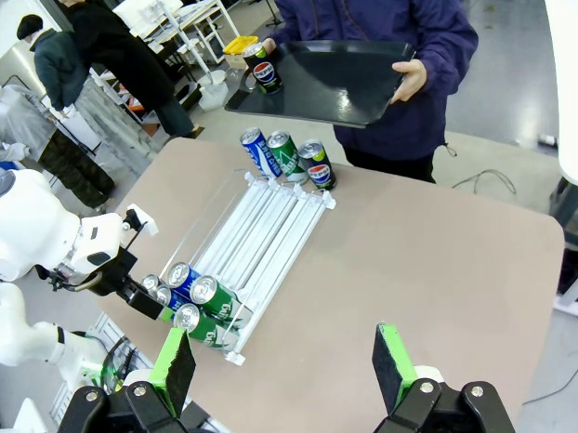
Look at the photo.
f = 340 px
the spot at x=306, y=81 distance to camera = 631 mm.
can see the table = 1.
black tray pixel = x=323, y=78
the spot at x=331, y=319 depth estimate = 564 mm.
